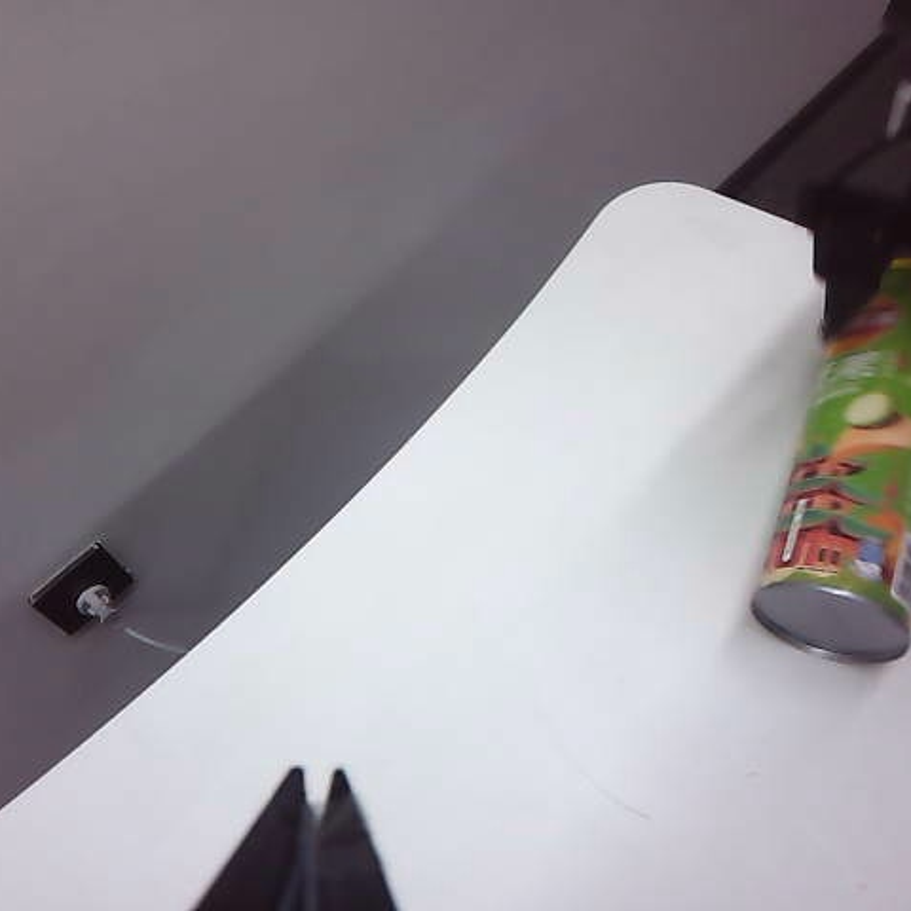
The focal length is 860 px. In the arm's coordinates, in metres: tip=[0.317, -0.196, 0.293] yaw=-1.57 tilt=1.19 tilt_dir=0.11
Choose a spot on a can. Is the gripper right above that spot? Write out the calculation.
Can: at (866, 486)
Where the gripper would land: below the image
Offset right in the image ≈ 0.159 m
Offset up in the image ≈ 0.214 m
Image right, in the arm's axes = (cos(yaw), sin(yaw)) = (cos(-1.57), sin(-1.57)) = (0.001, -1.000)
Image up, in the arm's axes = (-sin(yaw), cos(yaw)) = (1.000, 0.001)
Move = offset right × image right + offset up × image up = 0.159 × (0.001, -1.000) + 0.214 × (1.000, 0.001) = (0.214, -0.159) m
New position = tip + move = (0.317, -0.196) + (0.214, -0.159) = (0.531, -0.355) m
Length of the move = √(0.214² + (-0.159)²) = 0.267 m
Lined up (within 0.02 m)? 0.267 ≥ 0.02, so no
